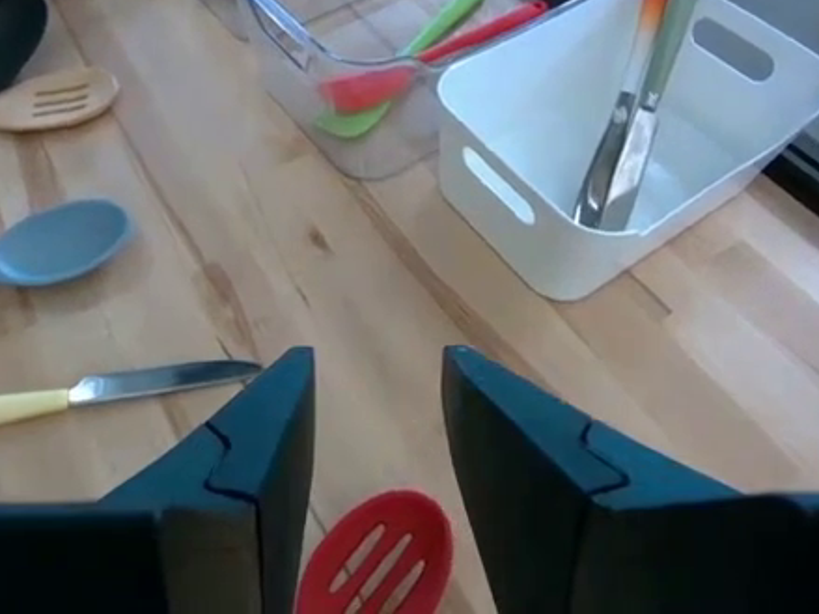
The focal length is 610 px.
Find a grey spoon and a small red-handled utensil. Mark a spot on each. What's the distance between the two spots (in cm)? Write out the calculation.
Grey spoon: pixel (56, 247), depth ≈ 37.1 cm
Small red-handled utensil: pixel (403, 512), depth ≈ 28.2 cm
Gap across the image ≈ 23.8 cm
Depth gap = 37.1 − 28.2 = 8.9 cm
Straight-line distance = √(gap across the image² + depth gap²) = √(23.8² + 8.9²) = 25.4 cm
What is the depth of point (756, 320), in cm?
34.4
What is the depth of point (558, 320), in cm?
35.0
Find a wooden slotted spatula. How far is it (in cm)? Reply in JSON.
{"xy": [60, 99], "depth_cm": 45.7}
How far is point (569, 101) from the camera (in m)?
0.401
